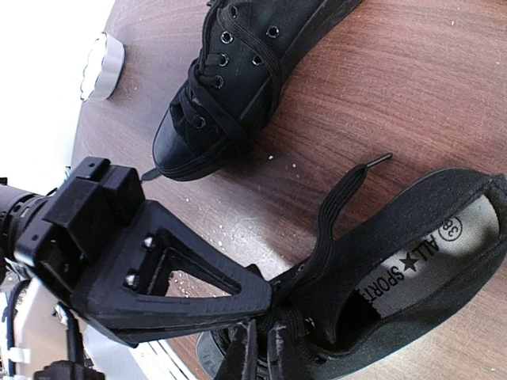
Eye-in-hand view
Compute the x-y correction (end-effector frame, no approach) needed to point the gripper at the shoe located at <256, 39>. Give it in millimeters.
Left: 3 mm, up: 110 mm.

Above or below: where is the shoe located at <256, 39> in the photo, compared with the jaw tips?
Above.

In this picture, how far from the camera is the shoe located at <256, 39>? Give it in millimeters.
141 mm.

